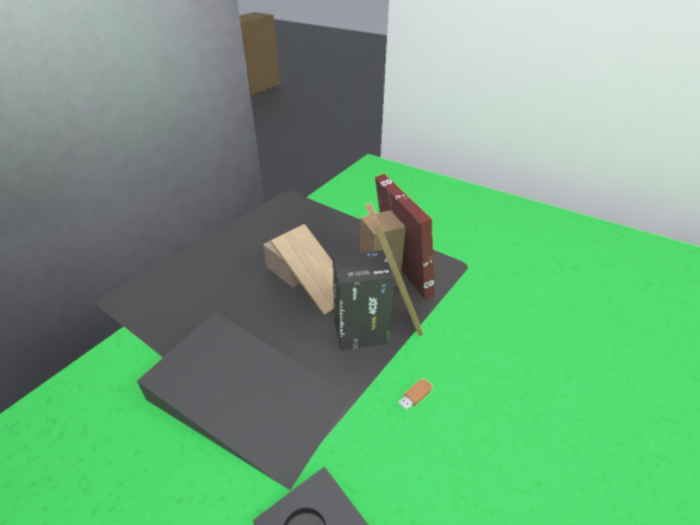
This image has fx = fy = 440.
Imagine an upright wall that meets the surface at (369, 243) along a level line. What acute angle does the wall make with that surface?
approximately 0°

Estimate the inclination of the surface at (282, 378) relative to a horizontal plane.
approximately 10°

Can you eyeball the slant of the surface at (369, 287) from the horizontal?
approximately 90°

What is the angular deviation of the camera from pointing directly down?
approximately 51°

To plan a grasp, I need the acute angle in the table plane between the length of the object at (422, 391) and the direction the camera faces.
approximately 47°

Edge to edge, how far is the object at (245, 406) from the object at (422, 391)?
approximately 5 cm

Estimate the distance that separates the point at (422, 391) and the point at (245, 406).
approximately 20 cm

